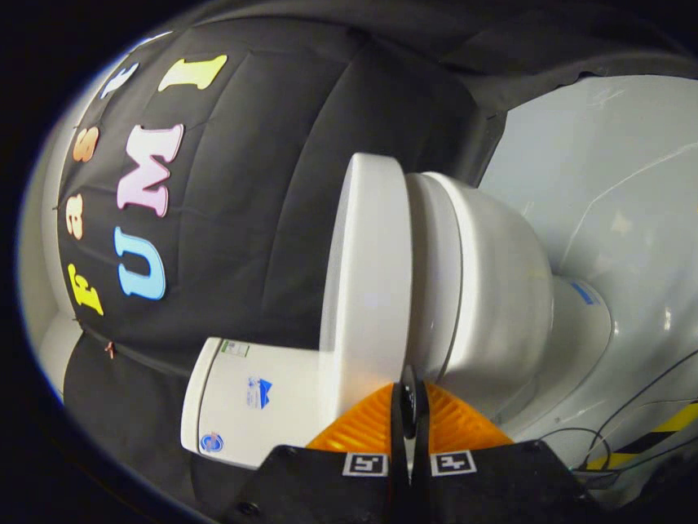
<question>Distance of the surface at (351,331) relative to the small label @ (235,348)?</question>
<answer>0.444 m</answer>
<question>what is the distance from camera to the small blue logo @ (260,392) minus the distance to the square black-and-white tag @ (364,464)</question>
<answer>0.324 m</answer>
<question>Estimate, in the real 3D scene, the distance from the square black-and-white tag @ (364,464) to the small blue logo @ (260,392).</question>
<answer>0.401 m</answer>
<question>How much depth separates the surface at (351,331) from the surface at (572,445)?</question>
<answer>0.048 m</answer>
<question>What distance separates the small label @ (235,348) from the camera?</question>
<answer>0.468 m</answer>
